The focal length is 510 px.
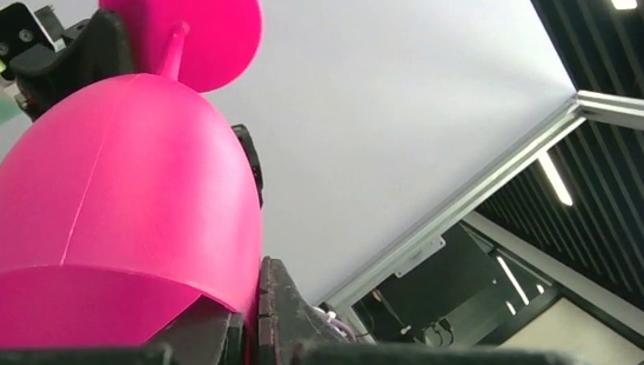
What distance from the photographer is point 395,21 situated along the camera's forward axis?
0.769 metres

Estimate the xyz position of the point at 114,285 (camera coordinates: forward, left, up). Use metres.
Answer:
(0.087, 0.038, -0.019)

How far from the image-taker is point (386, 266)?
2.890 feet

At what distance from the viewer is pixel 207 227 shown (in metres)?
0.107

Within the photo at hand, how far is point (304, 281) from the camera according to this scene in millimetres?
852

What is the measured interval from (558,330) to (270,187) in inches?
180.04

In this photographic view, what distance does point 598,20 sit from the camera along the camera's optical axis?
2561mm

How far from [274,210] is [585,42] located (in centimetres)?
249.8

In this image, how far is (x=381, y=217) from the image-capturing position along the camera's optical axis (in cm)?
86.0

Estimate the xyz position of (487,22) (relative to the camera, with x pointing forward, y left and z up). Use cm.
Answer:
(81.5, -24.7, 24.1)

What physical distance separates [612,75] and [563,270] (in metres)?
2.560

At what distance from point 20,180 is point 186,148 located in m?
0.038

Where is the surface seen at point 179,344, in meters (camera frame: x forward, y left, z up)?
(0.078, 0.023, -0.026)

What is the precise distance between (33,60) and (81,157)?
213mm

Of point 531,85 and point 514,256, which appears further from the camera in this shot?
point 514,256

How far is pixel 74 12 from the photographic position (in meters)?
0.631

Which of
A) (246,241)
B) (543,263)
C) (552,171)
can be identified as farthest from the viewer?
(543,263)

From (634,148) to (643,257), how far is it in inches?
40.41

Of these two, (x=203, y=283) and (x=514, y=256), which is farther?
(x=514, y=256)

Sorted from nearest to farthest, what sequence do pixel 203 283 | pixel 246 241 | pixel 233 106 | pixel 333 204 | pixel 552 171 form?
pixel 203 283, pixel 246 241, pixel 233 106, pixel 333 204, pixel 552 171

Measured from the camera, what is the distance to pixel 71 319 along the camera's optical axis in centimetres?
9.0

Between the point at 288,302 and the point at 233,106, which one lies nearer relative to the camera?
the point at 288,302

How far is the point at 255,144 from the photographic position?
0.759 metres
